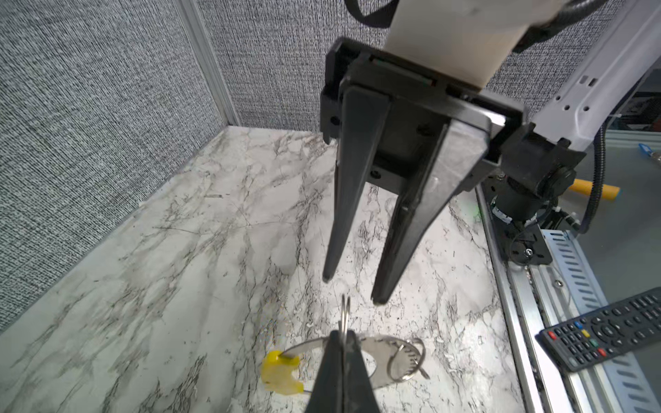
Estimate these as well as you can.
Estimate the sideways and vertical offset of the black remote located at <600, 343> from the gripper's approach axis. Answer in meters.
Move 0.310 meters to the right and 0.164 meters down.
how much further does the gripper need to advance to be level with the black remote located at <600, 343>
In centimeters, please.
I'd say 11.3 centimeters.
